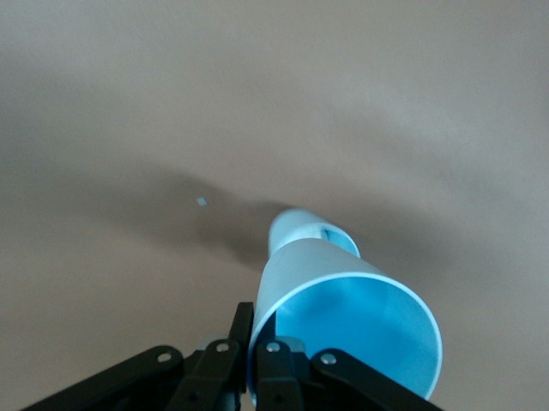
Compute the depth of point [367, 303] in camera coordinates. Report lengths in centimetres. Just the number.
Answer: 18.4
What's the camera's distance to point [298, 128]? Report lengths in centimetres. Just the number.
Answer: 31.8
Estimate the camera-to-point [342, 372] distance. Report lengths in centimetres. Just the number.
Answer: 10.3
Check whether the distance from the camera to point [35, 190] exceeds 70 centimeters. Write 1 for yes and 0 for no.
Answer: 0
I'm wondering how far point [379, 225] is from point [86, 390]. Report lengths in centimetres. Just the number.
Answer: 31.3
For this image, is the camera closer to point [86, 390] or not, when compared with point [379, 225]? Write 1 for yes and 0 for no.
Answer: 1
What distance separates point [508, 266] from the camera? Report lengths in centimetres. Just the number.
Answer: 39.6
